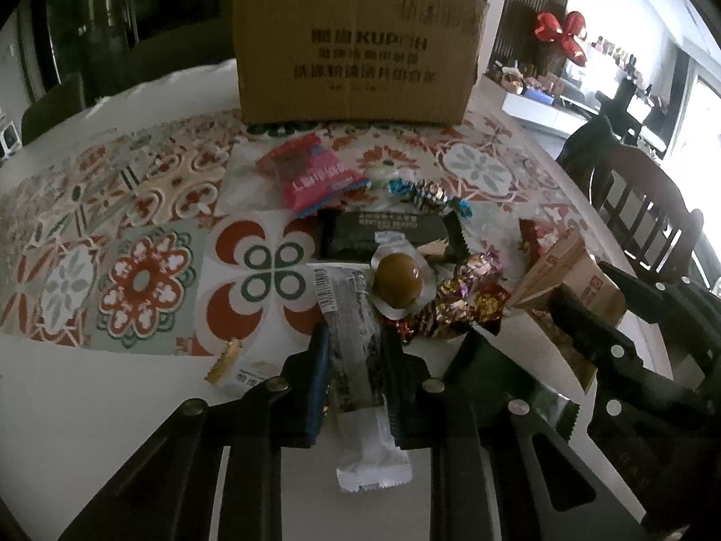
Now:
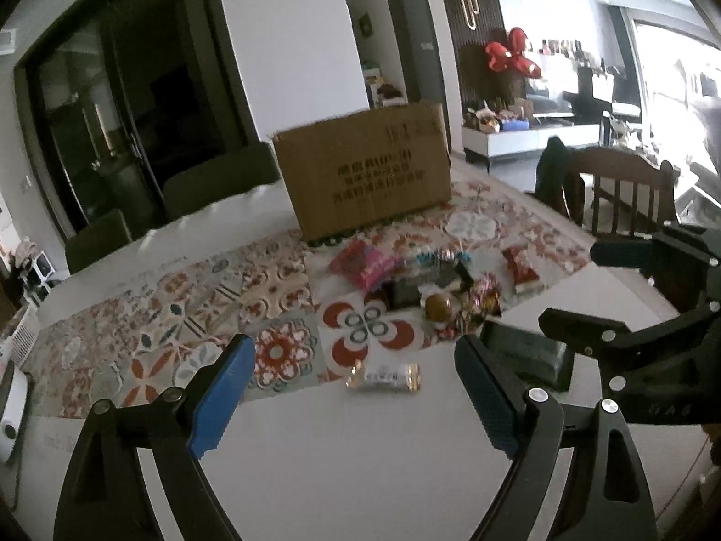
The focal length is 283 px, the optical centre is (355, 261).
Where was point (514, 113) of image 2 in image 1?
[542, 84]
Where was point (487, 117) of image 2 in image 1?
[513, 76]
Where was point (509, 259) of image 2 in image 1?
[527, 236]
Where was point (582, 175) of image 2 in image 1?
[614, 173]
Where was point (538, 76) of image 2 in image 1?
[581, 64]
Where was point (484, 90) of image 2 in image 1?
[520, 51]
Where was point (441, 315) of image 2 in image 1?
[398, 294]
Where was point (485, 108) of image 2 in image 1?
[514, 67]
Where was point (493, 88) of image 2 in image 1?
[530, 53]
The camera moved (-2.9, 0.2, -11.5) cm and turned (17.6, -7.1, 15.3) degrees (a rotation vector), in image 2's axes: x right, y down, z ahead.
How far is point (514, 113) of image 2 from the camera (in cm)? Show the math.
Same point in image 1: (542, 84)
Lens distortion: too large to triangulate
Depth by eye: about 201.1 cm
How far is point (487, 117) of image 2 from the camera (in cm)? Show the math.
Same point in image 1: (513, 76)
Lens distortion: too large to triangulate
Depth by eye: about 192.8 cm
